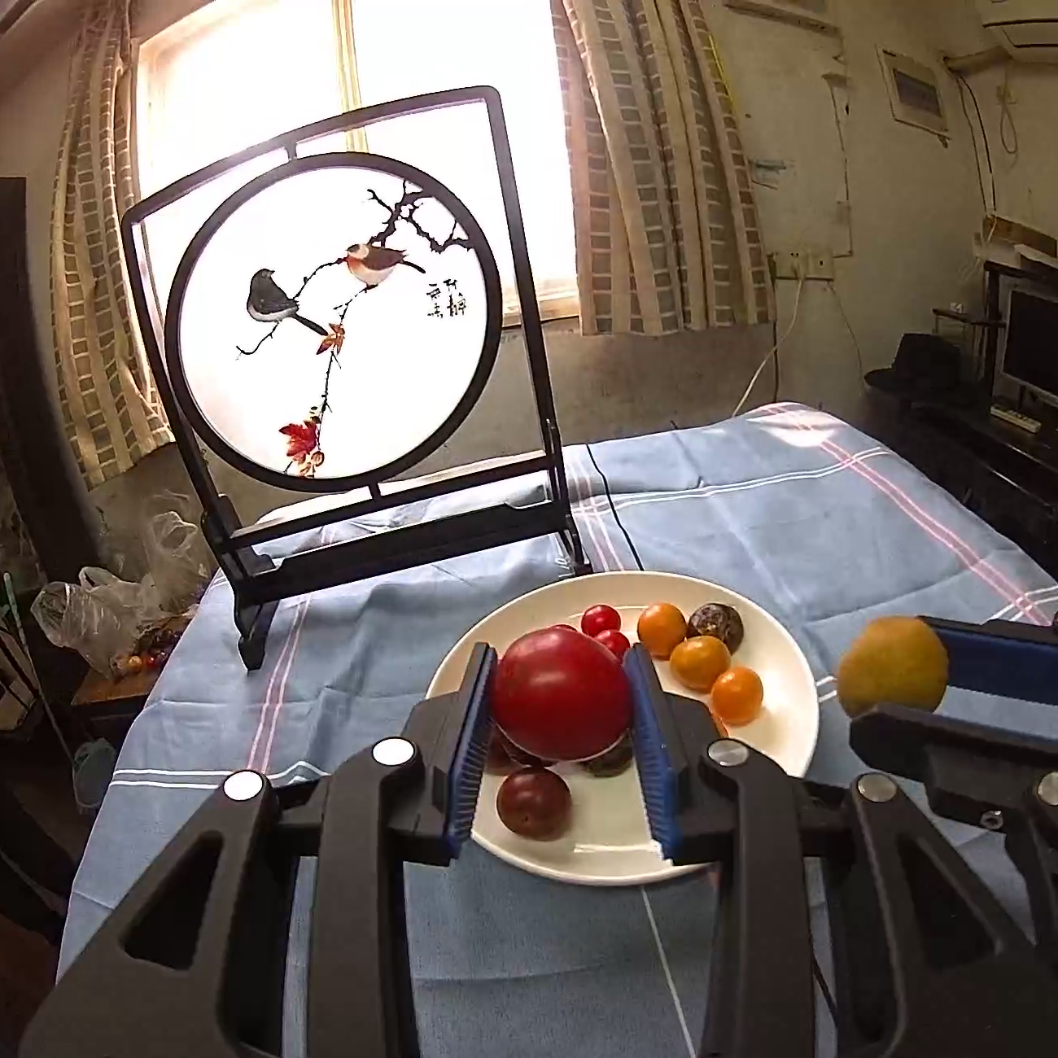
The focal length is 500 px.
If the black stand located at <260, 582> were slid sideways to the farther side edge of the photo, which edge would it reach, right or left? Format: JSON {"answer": "right"}
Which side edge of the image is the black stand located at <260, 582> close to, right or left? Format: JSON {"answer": "left"}
